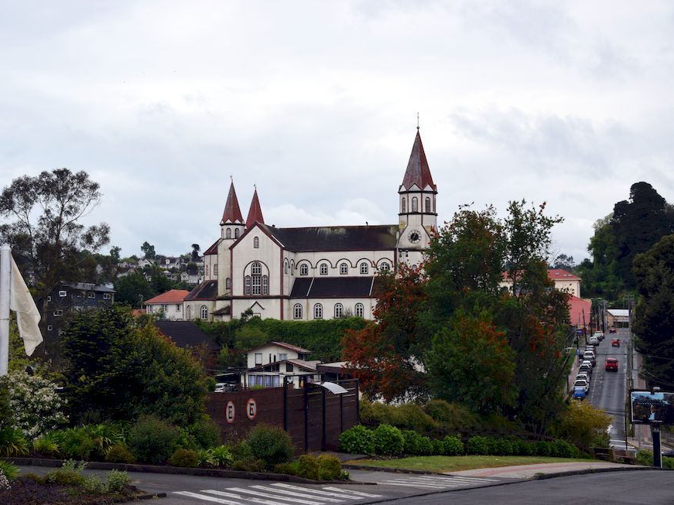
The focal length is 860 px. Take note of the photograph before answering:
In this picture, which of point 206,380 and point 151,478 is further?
point 206,380

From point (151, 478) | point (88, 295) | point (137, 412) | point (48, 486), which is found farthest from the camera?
point (88, 295)

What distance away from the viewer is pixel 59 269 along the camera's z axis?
47.3 m

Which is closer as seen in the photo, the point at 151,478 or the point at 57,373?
the point at 151,478

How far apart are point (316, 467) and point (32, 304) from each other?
27.9ft

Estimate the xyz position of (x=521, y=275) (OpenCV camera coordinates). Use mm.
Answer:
(9890, 1248, 46333)

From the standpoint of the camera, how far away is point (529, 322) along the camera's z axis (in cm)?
4230

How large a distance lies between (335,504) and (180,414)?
7.71m

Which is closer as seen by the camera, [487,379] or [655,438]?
[487,379]

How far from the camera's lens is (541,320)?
4478cm

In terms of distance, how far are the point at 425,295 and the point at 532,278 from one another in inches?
223

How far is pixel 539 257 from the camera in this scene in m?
46.3

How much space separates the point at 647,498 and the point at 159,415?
39.5 ft

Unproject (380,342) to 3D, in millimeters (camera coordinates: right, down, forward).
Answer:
(2302, 4810, 45747)

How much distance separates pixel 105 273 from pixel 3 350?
30561 millimetres

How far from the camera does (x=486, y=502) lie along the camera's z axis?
55.5 feet

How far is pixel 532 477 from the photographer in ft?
79.6

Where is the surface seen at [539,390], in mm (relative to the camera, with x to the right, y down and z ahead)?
(9297, 6318, 39576)

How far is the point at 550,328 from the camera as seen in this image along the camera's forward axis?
144 feet

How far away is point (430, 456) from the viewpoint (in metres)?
28.0

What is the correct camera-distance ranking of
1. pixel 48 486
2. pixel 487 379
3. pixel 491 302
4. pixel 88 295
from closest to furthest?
pixel 48 486 < pixel 487 379 < pixel 491 302 < pixel 88 295

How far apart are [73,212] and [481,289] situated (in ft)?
76.7

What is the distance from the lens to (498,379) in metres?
36.0
